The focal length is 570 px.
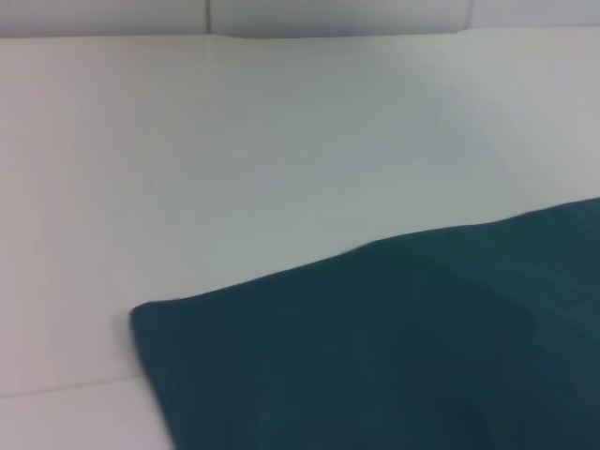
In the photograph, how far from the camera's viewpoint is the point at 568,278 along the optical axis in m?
0.400

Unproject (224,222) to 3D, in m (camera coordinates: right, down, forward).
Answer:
(-0.052, -0.004, 0.434)

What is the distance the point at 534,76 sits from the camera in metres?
0.744

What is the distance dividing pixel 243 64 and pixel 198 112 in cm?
15.7

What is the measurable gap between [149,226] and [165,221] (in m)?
0.012

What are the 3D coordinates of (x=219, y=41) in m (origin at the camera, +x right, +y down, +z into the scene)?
(-0.101, -0.257, 0.789)

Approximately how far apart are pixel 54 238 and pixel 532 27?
32.83 inches

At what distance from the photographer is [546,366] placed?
33.2 centimetres

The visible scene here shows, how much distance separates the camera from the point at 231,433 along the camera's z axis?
28.5 centimetres

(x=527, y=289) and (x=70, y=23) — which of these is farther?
(x=70, y=23)

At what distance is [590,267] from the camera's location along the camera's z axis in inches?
16.20

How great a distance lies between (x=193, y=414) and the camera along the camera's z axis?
29.3 cm

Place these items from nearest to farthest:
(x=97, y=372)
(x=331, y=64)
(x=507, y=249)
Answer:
(x=97, y=372) → (x=507, y=249) → (x=331, y=64)

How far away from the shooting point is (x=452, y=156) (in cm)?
54.5

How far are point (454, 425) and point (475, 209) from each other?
0.720ft

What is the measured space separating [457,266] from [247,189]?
179 millimetres

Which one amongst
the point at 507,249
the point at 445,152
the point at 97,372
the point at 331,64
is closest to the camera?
the point at 97,372

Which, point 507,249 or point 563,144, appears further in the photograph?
point 563,144

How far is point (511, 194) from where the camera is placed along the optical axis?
19.31 inches

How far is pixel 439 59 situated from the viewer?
0.780 m

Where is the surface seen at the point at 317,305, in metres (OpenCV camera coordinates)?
(0.015, 0.049, 0.362)

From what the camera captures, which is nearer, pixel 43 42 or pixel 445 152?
pixel 445 152

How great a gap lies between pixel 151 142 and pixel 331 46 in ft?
1.210
